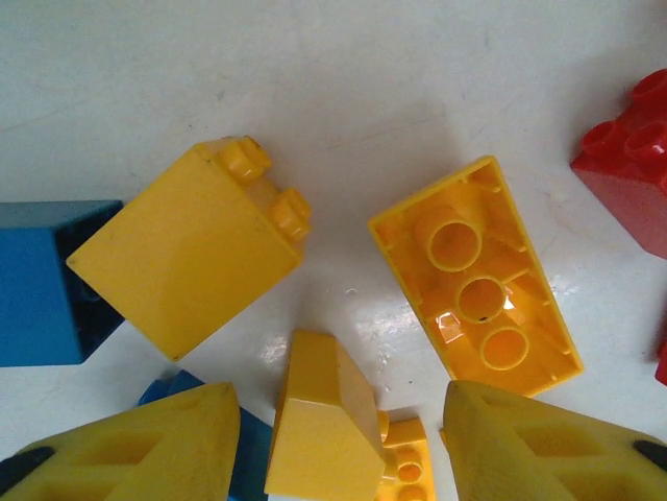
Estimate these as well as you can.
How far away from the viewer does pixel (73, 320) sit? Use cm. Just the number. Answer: 8.9
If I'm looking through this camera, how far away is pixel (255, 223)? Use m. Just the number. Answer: 0.083
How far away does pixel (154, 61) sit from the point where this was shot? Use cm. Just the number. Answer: 10.1
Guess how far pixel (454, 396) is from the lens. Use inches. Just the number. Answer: 3.4
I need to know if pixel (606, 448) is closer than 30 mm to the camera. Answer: nope
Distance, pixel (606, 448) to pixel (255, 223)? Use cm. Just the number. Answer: 7.1
